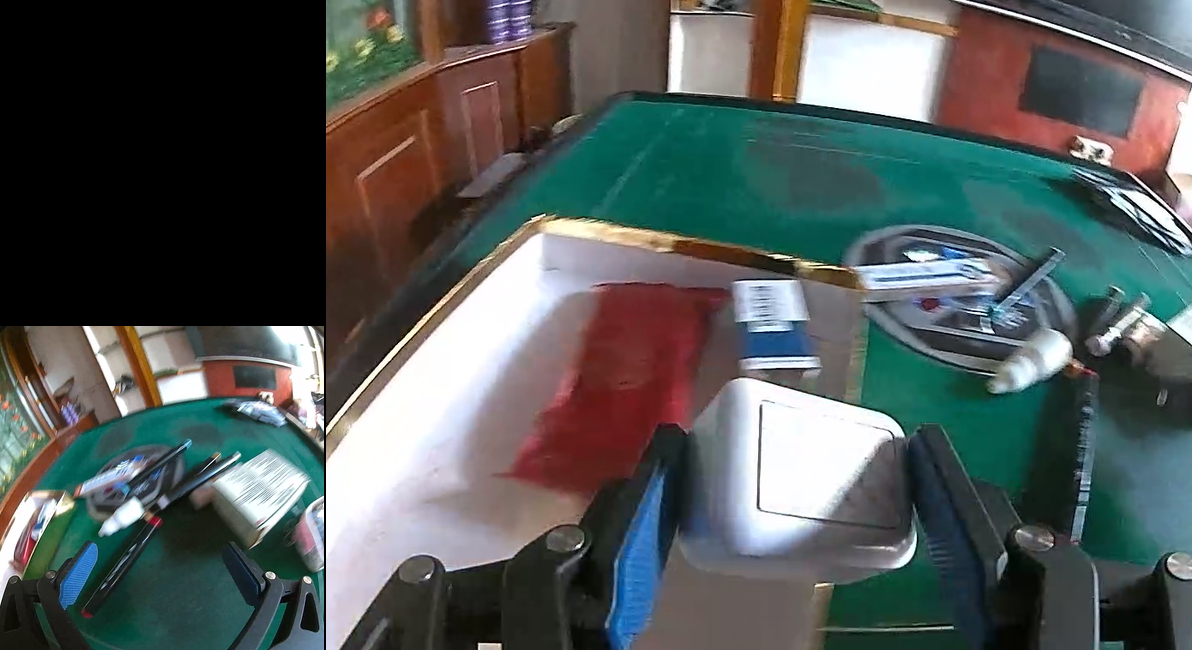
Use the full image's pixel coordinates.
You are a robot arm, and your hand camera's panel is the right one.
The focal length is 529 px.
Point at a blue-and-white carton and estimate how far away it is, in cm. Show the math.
Position in the image: (773, 323)
Endpoints: (738, 332), (807, 322)
Apparent span = √((807 - 738)² + (332 - 322)²) = 70 px
True span ≈ 3.7 cm
Depth = focal length · true span / apparent span = 529 · 3.7 / 70 = 28.0 cm
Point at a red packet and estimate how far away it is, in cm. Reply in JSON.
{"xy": [624, 383], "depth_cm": 24.7}
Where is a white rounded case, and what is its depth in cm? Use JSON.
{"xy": [803, 478], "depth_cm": 9.2}
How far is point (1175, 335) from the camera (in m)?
0.32
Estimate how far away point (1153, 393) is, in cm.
32.1
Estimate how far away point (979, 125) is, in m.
1.72
